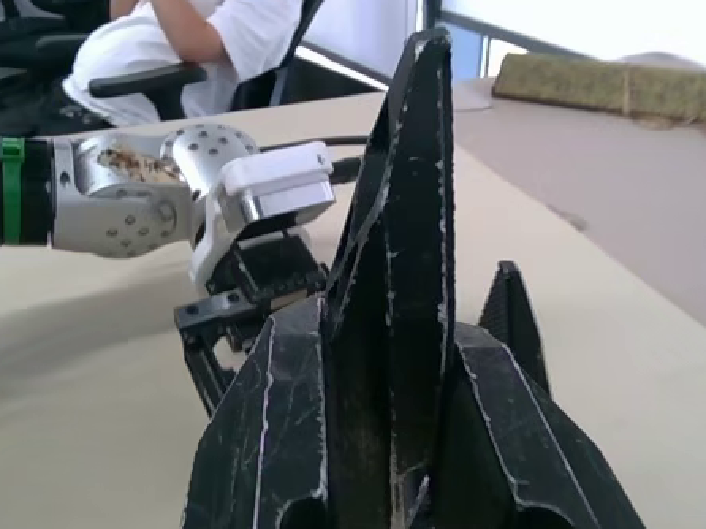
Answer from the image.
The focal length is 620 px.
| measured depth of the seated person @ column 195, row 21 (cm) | 119.0 |
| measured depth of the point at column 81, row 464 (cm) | 27.2 |
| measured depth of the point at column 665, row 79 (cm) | 60.9 |
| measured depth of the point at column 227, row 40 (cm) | 123.2 |
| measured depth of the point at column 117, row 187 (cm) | 29.9 |
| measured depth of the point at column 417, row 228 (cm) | 7.0 |
